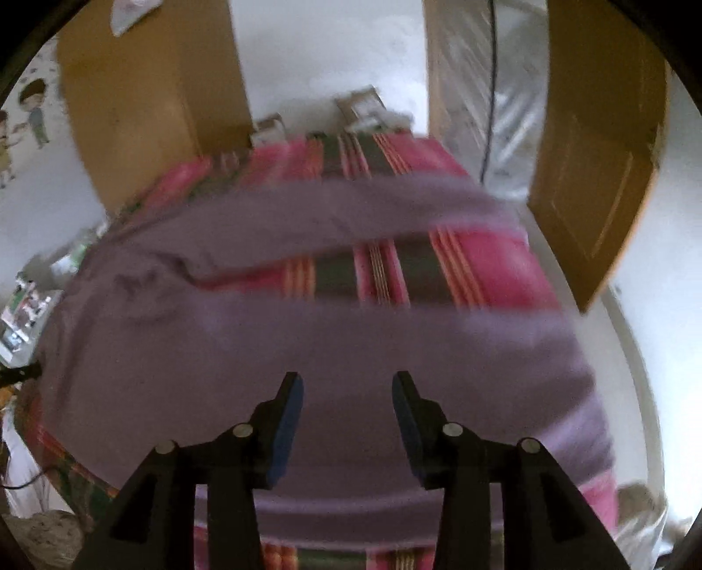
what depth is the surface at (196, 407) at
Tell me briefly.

Measured from the camera, the surface at (196, 407) is 15.5 cm away.

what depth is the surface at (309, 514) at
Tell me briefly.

Measured from the camera, the surface at (309, 514) is 11.0 cm away.

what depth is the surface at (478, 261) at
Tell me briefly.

Measured from the camera, the surface at (478, 261) is 22.9 cm away.

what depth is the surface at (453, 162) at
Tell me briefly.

Measured from the camera, the surface at (453, 162) is 39.4 cm away.

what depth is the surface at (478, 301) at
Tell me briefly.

Measured from the camera, the surface at (478, 301) is 20.0 cm away.

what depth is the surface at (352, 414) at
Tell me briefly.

Measured from the camera, the surface at (352, 414) is 14.8 cm away.

